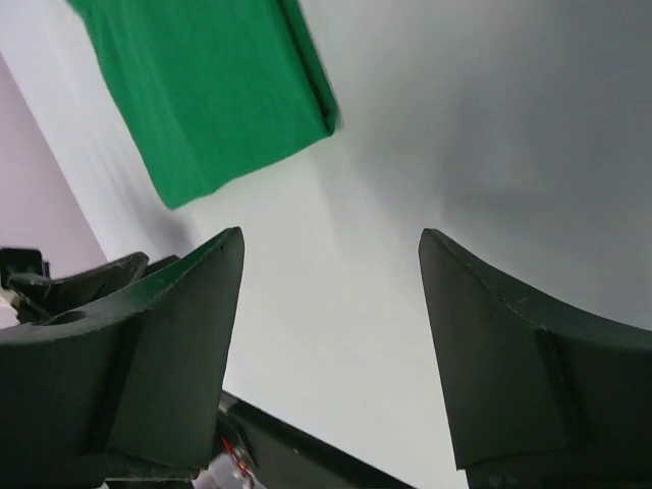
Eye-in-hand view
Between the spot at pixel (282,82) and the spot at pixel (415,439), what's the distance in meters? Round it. 0.21
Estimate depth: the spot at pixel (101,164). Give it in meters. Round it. 0.46
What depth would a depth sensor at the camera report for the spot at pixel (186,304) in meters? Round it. 0.09
